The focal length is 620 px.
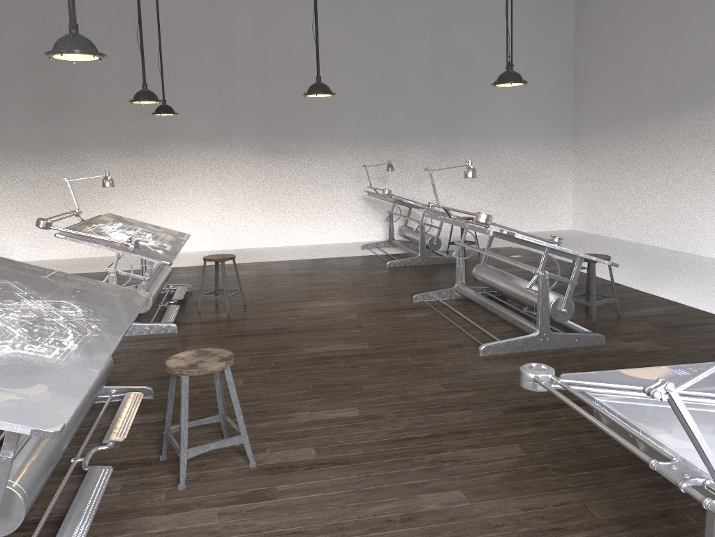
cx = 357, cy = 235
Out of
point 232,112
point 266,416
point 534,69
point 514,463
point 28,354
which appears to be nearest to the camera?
point 28,354

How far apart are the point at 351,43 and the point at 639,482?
8801 mm

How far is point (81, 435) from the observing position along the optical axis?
3316 mm

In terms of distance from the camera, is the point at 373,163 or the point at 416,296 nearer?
the point at 416,296

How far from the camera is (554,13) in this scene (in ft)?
35.6

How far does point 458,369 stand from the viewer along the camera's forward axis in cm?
415

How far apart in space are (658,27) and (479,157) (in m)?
3.38

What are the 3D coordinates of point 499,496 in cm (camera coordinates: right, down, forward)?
(60, 109, 259)

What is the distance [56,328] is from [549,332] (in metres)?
3.24

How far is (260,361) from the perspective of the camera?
14.6 ft

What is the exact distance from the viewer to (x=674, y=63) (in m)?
8.51

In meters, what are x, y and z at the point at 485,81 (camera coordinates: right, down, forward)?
(2.23, -2.69, 10.76)

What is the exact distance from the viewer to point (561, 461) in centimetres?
287

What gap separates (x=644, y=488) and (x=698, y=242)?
6622 millimetres

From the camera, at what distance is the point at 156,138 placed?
9852 mm

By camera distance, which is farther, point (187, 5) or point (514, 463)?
point (187, 5)

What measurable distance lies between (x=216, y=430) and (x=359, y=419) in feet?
2.54

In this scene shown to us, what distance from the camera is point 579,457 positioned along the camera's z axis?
9.51ft

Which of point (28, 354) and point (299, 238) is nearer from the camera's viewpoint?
point (28, 354)

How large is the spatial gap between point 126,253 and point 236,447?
243cm

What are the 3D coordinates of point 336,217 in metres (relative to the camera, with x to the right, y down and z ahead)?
(-0.35, -0.32, 10.55)

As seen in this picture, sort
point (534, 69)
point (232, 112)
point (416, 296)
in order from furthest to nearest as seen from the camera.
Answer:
point (534, 69), point (232, 112), point (416, 296)

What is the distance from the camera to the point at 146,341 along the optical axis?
5.04m
